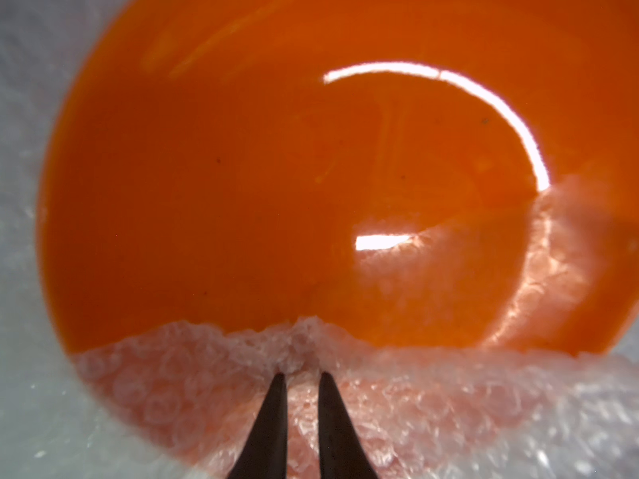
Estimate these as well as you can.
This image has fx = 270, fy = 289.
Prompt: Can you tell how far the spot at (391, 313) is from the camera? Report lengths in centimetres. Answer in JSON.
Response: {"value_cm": 10.3}

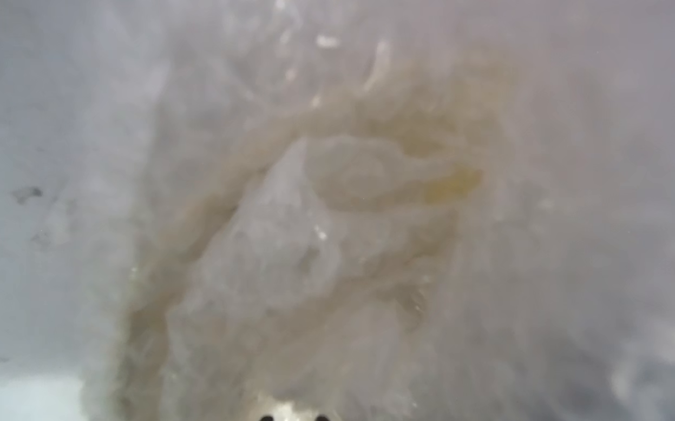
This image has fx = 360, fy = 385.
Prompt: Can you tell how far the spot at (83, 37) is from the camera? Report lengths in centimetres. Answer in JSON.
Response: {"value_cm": 6.1}

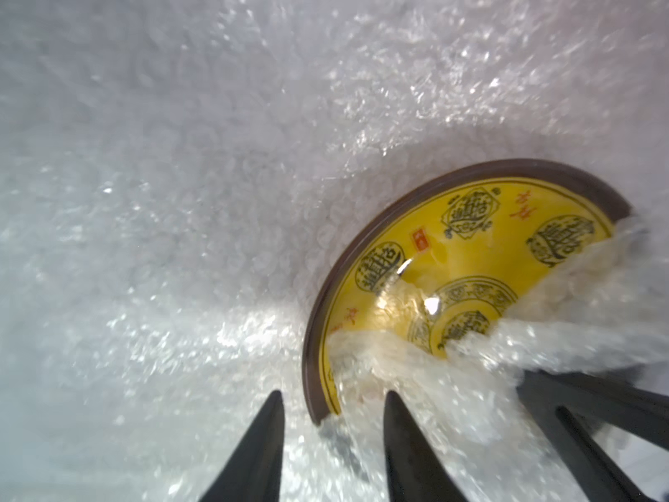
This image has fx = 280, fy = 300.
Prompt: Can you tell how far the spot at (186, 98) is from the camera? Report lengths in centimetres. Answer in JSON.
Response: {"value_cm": 10.1}

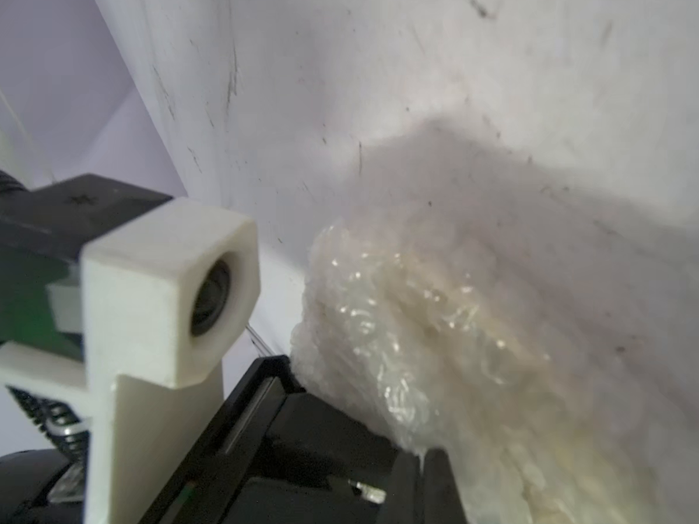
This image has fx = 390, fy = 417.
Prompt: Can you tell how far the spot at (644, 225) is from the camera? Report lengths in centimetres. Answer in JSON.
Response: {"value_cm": 5.7}

